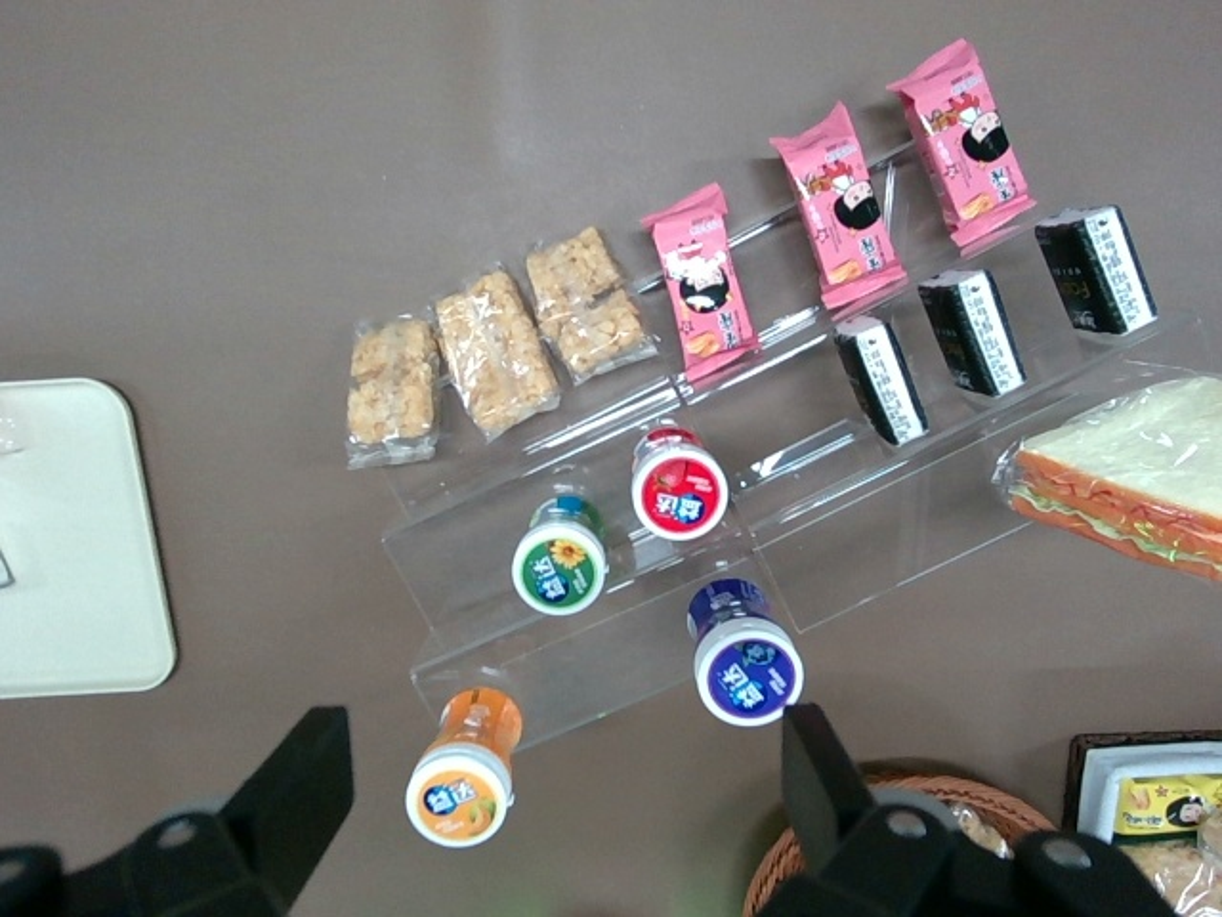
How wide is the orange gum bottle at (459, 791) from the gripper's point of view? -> I'd say 5.0 cm.
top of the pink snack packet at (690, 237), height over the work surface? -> It reaches 6.7 cm.
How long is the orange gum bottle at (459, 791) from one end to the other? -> Probably 9.2 cm.
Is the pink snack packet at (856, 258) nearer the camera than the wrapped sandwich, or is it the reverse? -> That would be the wrapped sandwich.
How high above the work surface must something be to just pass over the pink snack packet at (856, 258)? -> Its top is 6.8 cm up.
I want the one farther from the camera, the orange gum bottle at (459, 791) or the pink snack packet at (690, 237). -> The more distant is the pink snack packet.
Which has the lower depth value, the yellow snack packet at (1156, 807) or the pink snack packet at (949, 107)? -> the pink snack packet
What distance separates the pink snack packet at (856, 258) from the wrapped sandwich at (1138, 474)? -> Straight line: 21.4 cm.
